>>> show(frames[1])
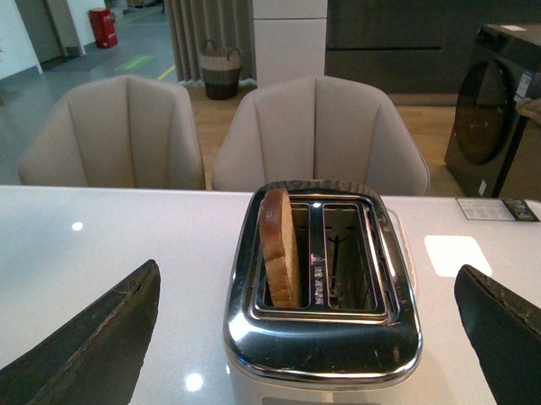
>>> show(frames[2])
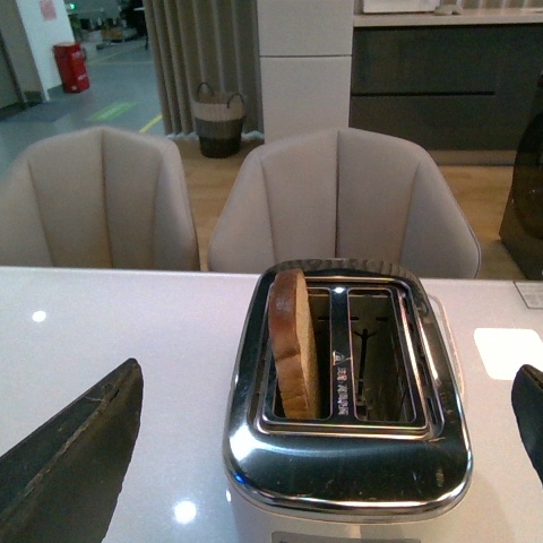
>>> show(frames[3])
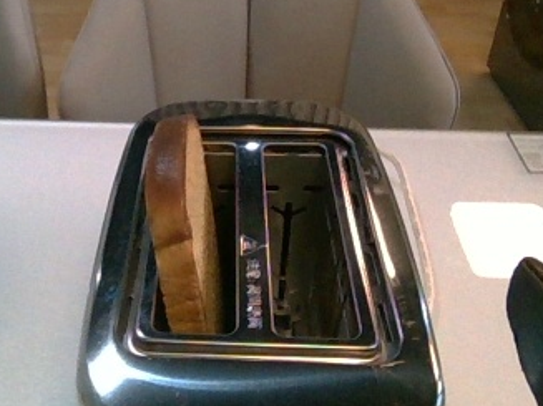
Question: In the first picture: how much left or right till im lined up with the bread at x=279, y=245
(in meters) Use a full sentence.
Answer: The horizontal offset in the image from the tool tip to the bread at x=279, y=245 is 0.007 m to the left.

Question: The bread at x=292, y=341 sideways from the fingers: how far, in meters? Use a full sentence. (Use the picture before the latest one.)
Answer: The lateral shift required before the jaws line up with the bread at x=292, y=341 is 0.007 m to the left.

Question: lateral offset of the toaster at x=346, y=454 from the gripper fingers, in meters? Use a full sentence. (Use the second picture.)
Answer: To be in line with the toaster at x=346, y=454, the fingertips should slide 0.024 m to the right.

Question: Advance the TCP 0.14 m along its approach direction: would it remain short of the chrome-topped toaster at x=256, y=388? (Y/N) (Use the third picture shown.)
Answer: N

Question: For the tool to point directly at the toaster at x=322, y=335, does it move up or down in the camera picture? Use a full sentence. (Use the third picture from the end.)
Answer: To face the toaster at x=322, y=335 head-on, the arm should shift in its camera frame down.

